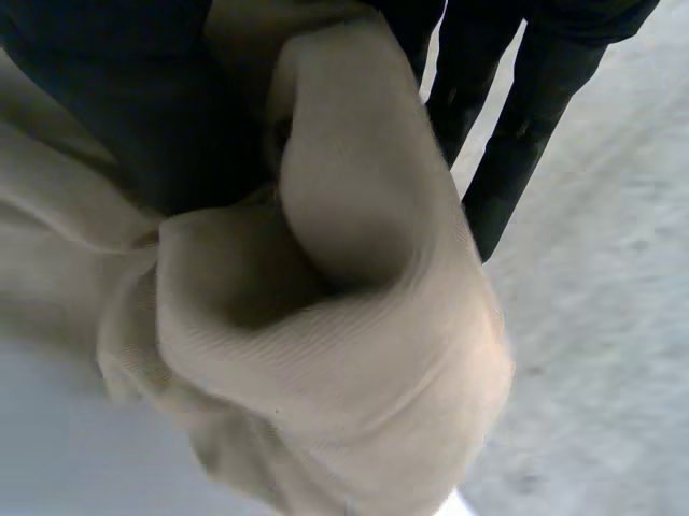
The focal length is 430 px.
(1) Between the spot at x=678, y=334 and the spot at x=562, y=178, what's closest to the camera?
Solution: the spot at x=678, y=334
(2) From where this photo was taken, how far away is the spot at x=460, y=178?
Solution: around 61 cm
(3) From the camera, how far is the spot at x=557, y=170?
Solution: around 55 cm
(4) If you stretched a string from the spot at x=460, y=178 straight to the spot at x=562, y=178, how long would it be?
Solution: around 13 cm
(5) Find the distance between the spot at x=664, y=260 and the camera.
Solution: around 47 cm
(6) In the actual world, the spot at x=557, y=170 is how far from the spot at x=530, y=395?
Solution: around 29 cm
(7) Give the depth of the spot at x=530, y=395 relative to the camera.
Solution: around 49 cm
